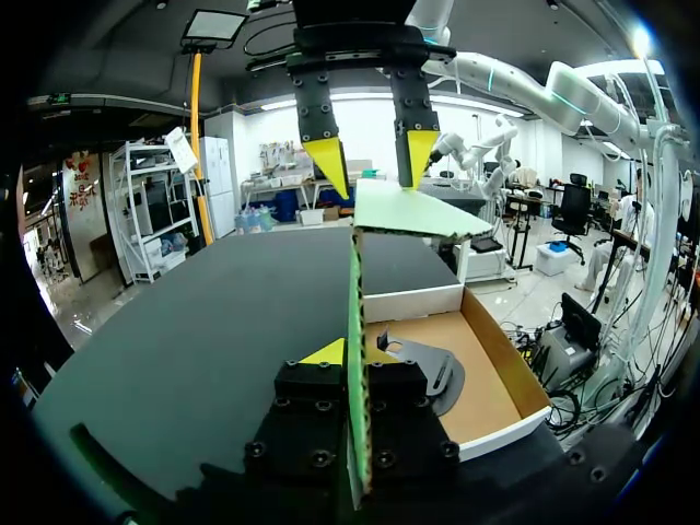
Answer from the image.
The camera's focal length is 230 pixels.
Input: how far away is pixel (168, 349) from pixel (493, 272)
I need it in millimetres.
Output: approx. 2037 mm
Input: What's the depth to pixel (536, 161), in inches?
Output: approx. 166.1 in
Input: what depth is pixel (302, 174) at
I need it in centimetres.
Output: approx. 462.2 cm
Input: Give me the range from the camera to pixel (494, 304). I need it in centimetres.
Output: approx. 147.6 cm
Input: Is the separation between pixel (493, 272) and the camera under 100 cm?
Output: no
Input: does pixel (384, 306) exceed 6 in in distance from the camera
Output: yes
